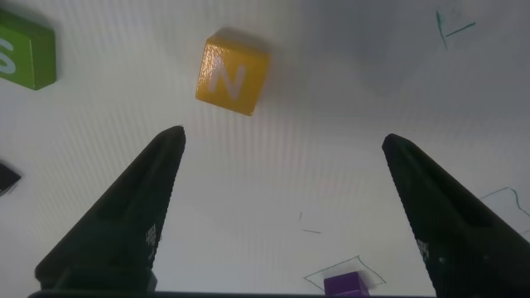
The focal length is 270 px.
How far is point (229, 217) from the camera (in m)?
0.197
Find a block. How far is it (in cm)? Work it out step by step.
Location: (26, 38)
Edge pixels: (28, 21), (28, 87)
Span in the image = 87 - 21 = 66 px
Actual span ≈ 3.1 cm
Depth = focal length × actual span / span in the image = 270 × 3.1 / 66 = 12.7 cm
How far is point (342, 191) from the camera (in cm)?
17.5
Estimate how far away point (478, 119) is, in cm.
14.0
